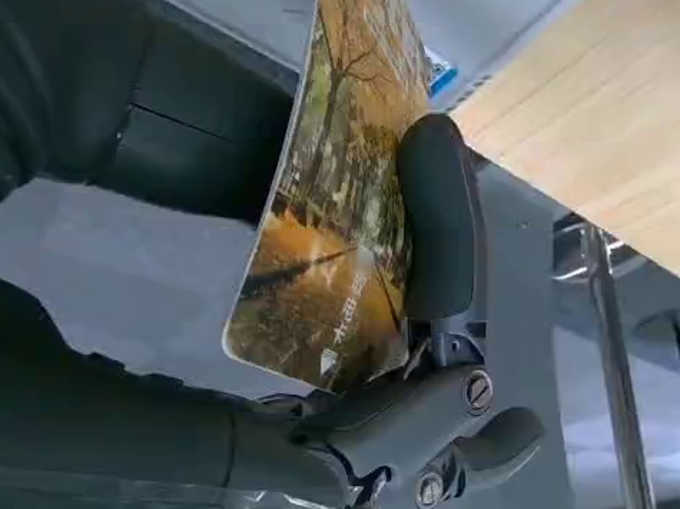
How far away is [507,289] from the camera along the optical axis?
1.321m

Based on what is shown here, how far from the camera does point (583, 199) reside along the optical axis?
0.259 metres

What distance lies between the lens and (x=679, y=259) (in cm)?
29.7

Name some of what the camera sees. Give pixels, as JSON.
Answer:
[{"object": "card", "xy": [342, 189]}]

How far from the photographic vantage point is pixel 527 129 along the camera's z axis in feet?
0.740

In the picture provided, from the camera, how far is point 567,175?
0.809ft
